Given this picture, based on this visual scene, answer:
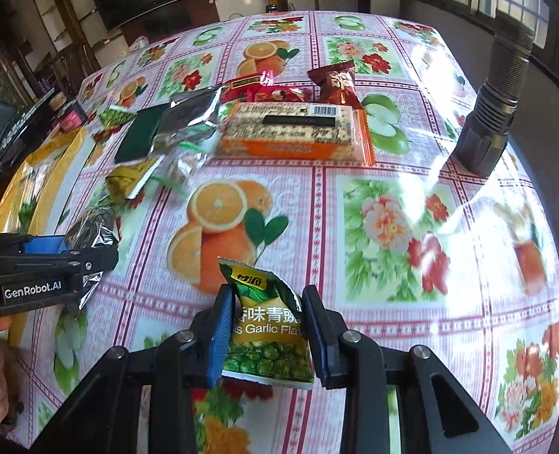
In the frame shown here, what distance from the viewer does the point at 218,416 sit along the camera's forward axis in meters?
0.097

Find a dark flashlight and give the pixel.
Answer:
(495,95)

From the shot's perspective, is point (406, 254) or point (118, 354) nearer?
point (118, 354)

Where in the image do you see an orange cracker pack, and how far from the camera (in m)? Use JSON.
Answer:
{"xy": [290, 130], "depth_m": 0.171}

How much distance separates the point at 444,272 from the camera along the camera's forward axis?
12.3 centimetres

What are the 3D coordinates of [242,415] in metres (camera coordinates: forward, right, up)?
(0.097, -0.018, -0.101)

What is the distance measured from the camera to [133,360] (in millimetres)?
61

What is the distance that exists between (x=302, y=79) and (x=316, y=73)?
1.39 inches

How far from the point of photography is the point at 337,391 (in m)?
0.099

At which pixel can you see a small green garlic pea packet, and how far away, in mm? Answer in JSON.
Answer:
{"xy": [266, 332], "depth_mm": 94}

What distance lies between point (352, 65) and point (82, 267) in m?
0.281

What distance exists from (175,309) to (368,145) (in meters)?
0.178

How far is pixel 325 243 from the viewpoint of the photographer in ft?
0.470

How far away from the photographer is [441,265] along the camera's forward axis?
12.5 centimetres

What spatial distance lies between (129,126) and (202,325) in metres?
0.294

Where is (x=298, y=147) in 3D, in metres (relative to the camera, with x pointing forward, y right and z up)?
(0.171, 0.015, 0.059)

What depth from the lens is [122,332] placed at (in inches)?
4.88

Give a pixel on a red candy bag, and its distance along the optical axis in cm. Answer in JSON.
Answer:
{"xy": [335, 82], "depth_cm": 18.4}

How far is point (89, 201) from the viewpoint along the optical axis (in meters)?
0.190

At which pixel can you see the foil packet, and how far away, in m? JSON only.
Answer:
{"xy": [92, 227], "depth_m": 0.136}

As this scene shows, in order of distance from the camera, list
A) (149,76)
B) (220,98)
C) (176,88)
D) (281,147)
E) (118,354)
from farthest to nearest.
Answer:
(149,76) > (176,88) > (220,98) > (281,147) > (118,354)

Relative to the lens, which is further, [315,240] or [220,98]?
[220,98]
